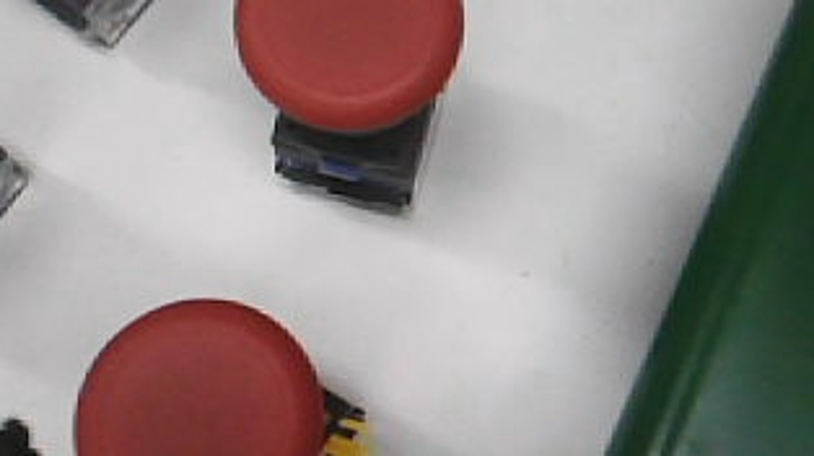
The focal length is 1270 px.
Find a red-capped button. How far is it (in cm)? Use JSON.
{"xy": [351, 3], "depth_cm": 21.0}
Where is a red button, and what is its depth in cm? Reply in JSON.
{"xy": [200, 405], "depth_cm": 19.7}
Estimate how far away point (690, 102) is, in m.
0.284
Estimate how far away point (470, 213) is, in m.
0.279
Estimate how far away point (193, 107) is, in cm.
28.3
